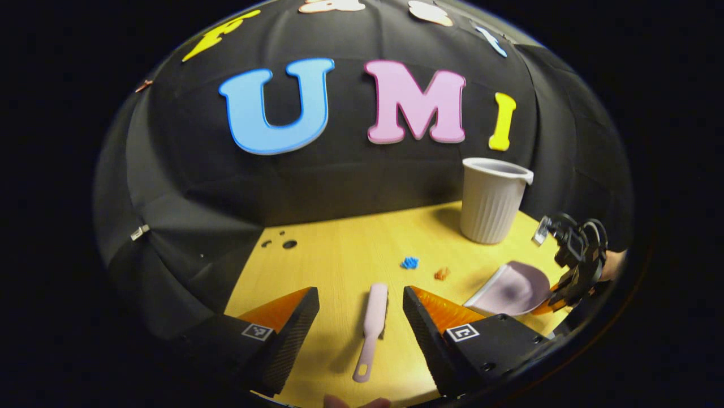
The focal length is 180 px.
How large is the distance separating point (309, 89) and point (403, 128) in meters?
0.270

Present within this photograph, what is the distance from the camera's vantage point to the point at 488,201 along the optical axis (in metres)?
0.393

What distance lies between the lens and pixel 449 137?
1.544 feet

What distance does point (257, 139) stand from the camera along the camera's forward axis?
36.0 centimetres

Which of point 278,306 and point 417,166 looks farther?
point 417,166

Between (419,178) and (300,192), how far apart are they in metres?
0.366

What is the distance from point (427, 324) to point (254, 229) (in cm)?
59.9

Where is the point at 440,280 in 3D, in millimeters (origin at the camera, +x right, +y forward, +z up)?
(181, 350, -185)

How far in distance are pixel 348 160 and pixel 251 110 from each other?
29.7cm

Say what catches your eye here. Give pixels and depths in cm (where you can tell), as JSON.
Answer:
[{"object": "dustpan", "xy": [512, 289]}, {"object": "yellow desktop", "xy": [339, 260], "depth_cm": 44.8}, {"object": "pale pink small broom", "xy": [371, 328]}]

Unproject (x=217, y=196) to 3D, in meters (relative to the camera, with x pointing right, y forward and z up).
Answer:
(-0.425, 0.413, 0.040)

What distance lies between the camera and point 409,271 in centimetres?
39.6

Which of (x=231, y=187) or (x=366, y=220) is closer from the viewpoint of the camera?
(x=231, y=187)

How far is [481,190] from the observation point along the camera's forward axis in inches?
15.71

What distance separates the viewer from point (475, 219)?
442 mm

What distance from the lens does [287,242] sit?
1.736ft

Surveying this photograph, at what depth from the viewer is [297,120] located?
1.184ft

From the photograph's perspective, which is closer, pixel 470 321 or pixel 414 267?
pixel 470 321
